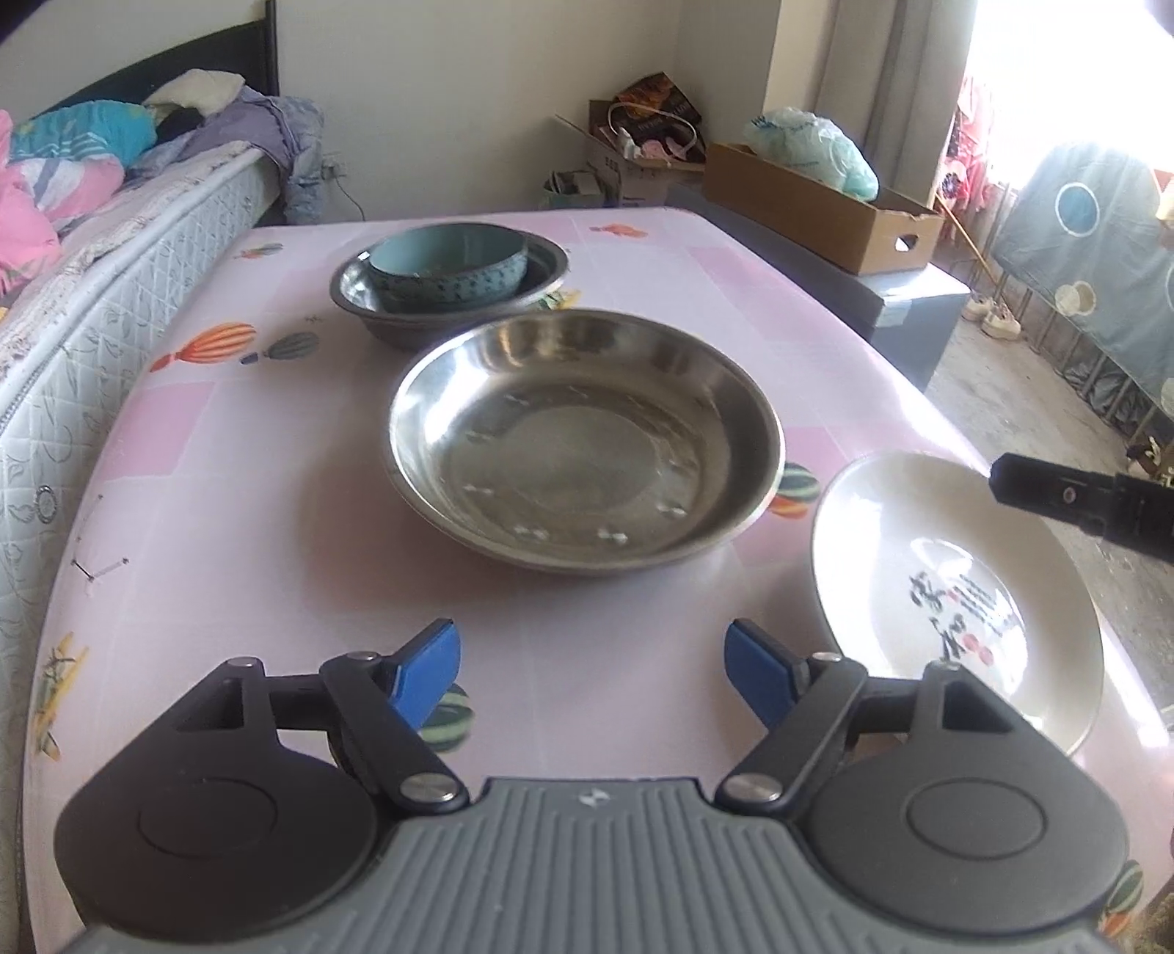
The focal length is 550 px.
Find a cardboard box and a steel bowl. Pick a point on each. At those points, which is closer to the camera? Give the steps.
Cardboard box: pixel (890, 233), depth ≈ 71.3 cm
Steel bowl: pixel (572, 442), depth ≈ 29.7 cm
Comparison: 29.7 < 71.3
Closer: steel bowl
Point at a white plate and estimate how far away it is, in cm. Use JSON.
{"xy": [923, 568], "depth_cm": 24.3}
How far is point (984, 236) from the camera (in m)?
1.792
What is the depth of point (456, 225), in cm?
38.1
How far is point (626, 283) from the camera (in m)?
0.448
